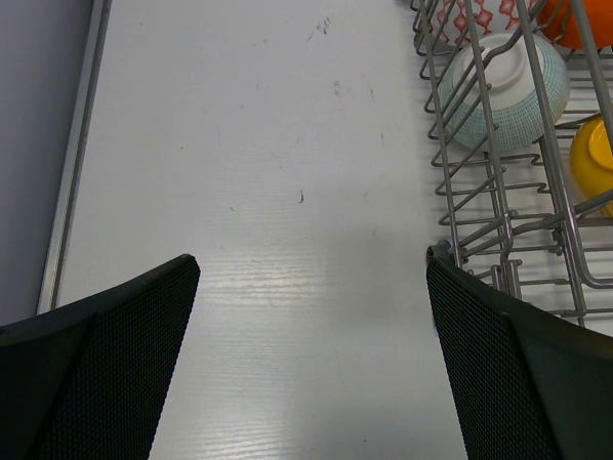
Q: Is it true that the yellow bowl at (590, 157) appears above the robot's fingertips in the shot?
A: Yes.
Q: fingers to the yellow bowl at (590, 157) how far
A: About 30.3 cm.
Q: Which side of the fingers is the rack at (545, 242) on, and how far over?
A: Right by 21.7 cm.
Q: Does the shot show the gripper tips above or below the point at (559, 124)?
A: Below.
